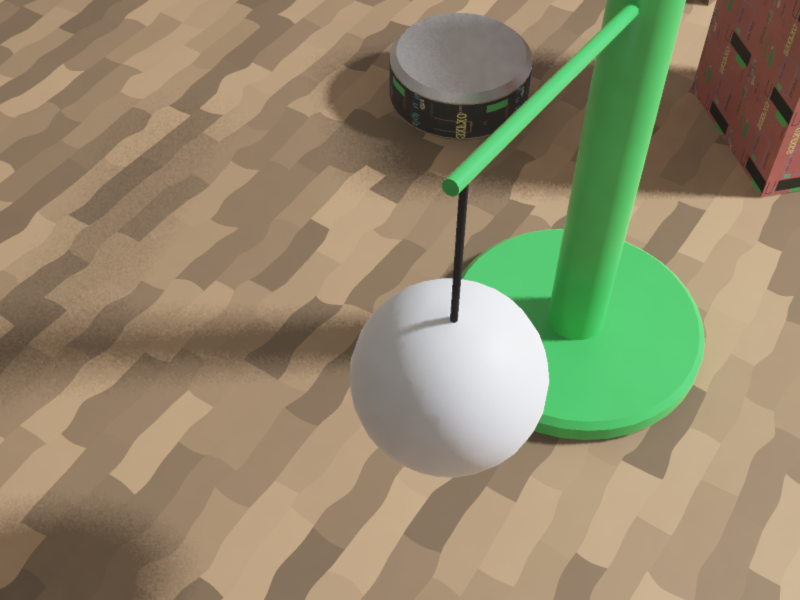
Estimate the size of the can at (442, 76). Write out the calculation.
Real size ≈ 8.2 cm
Endpoints: (390, 76), (530, 76)
Size in the image = 530 - 390 = 140 px
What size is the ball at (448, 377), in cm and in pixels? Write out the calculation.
Real size ≈ 6.4 cm
Endpoints: (350, 377), (548, 377)
Size in the image = 548 - 350 = 198 px
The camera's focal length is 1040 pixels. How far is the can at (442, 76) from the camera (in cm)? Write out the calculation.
Depth = focal length · real size / size in the image = 1040 · 8.2 / 140 = 60.9 cm
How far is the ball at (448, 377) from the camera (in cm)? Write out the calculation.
Depth = focal length · real size / size in the image = 1040 · 6.4 / 198 = 33.6 cm
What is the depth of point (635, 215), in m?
0.577
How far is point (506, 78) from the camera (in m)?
0.597
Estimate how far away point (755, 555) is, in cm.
44.7
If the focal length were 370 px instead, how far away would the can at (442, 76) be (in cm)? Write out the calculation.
Depth = focal length · real size / size in the image = 370 · 8.2 / 140 = 21.7 cm
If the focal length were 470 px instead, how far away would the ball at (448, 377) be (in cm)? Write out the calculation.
Depth = focal length · real size / size in the image = 470 · 6.4 / 198 = 15.2 cm
